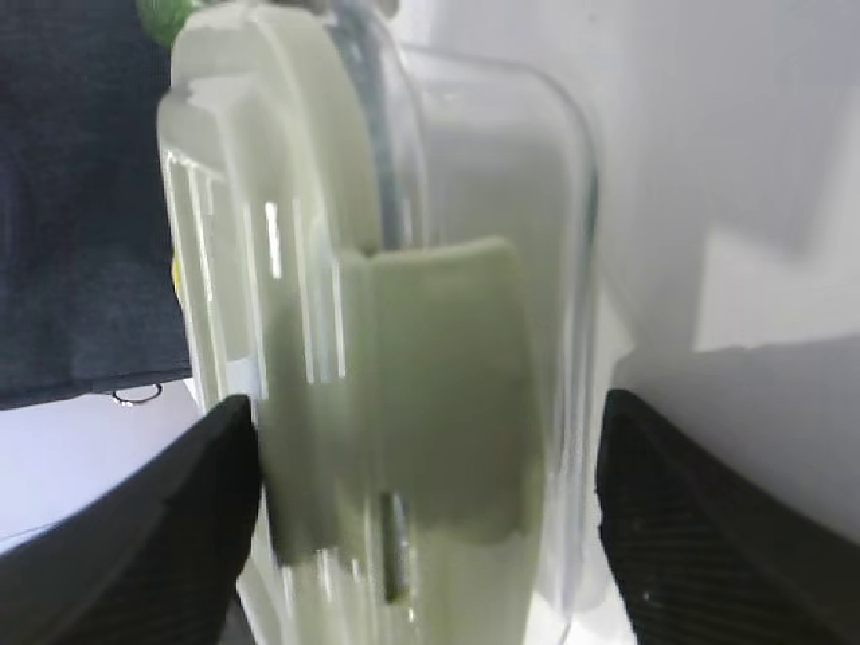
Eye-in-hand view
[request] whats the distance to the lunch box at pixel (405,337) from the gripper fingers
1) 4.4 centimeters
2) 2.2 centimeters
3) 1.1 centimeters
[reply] 1
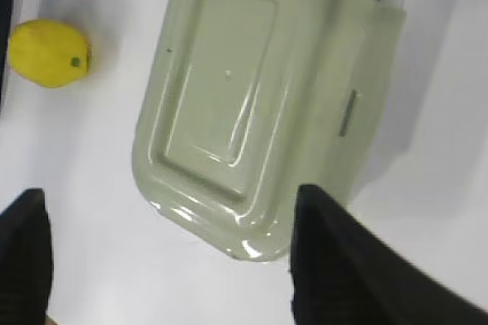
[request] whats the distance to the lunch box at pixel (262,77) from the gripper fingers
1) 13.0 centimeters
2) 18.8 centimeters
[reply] 1
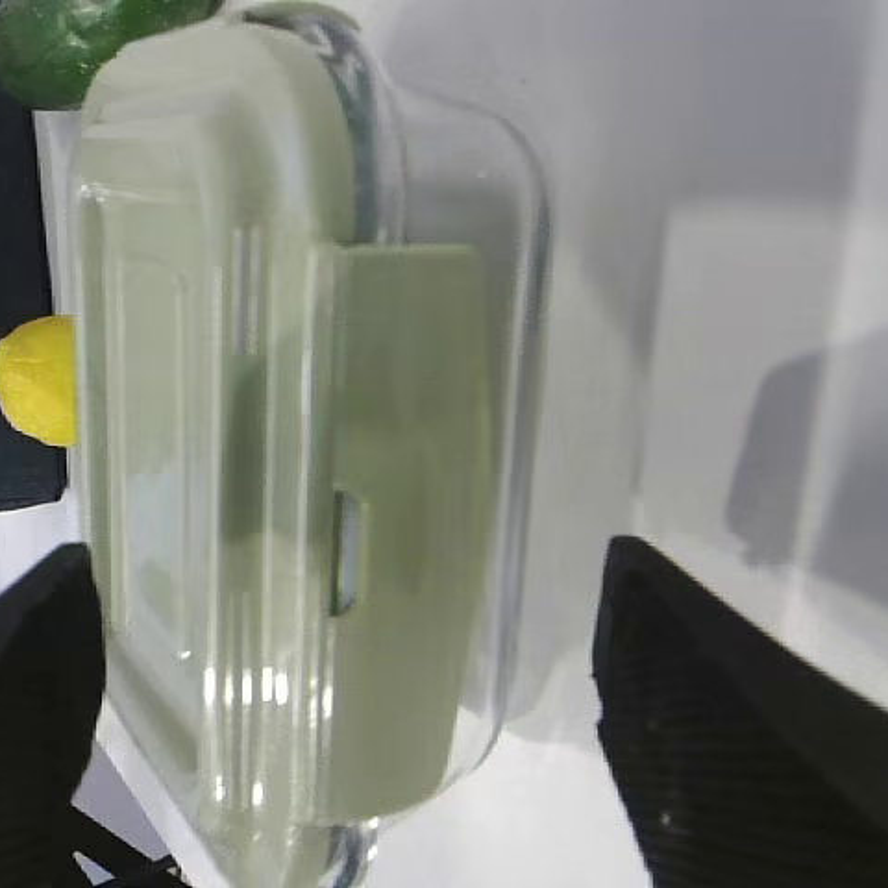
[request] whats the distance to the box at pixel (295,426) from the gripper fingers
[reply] 2.5 centimeters
